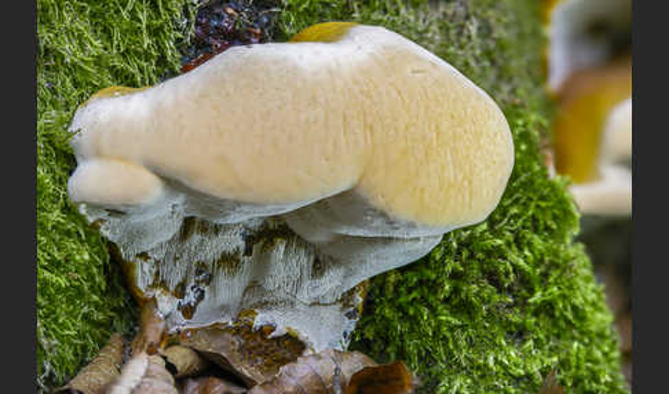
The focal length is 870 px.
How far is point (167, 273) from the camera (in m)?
0.275
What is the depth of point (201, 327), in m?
0.283
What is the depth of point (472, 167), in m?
0.249
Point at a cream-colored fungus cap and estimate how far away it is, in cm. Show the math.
Pixel: (292, 163)
Edges: (77, 200), (511, 138)
Size in the image = √((511 − 77)² + (200 − 138)²) = 438 px
True size ≈ 12.0 cm
Distance = focal length × true size ÷ size in the image = 870 × 12.0 ÷ 438 = 23.8 cm
